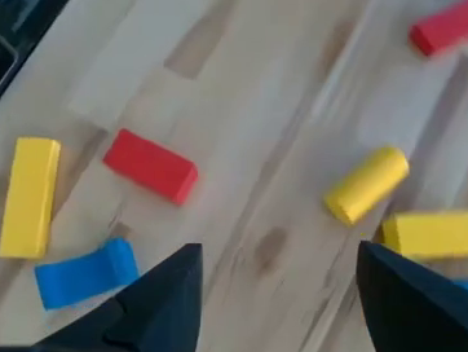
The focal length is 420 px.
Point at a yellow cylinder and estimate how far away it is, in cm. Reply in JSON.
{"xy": [366, 184], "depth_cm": 30.3}
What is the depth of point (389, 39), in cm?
36.0
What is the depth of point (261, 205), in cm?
32.7
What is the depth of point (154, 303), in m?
0.071
